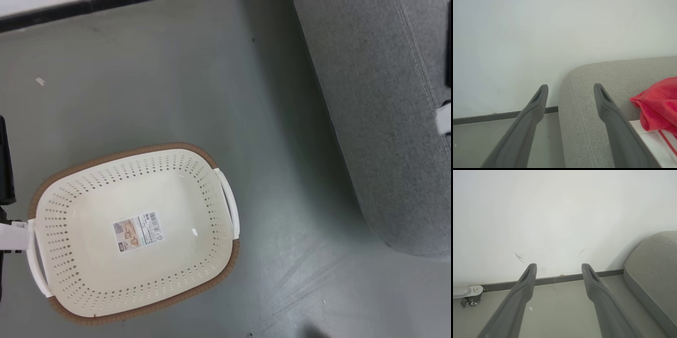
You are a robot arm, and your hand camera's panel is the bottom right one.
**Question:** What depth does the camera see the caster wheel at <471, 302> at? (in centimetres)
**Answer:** Roughly 40.8 centimetres from the viewpoint.

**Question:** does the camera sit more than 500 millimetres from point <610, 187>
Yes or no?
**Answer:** No.

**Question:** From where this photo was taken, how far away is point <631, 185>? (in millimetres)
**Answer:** I'd estimate 371 millimetres.

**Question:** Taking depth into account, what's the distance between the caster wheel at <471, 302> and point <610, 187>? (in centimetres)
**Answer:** ~63.3 centimetres

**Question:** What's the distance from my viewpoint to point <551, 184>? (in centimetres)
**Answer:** It's about 30.5 centimetres away.

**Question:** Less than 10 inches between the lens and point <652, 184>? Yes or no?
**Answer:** No.

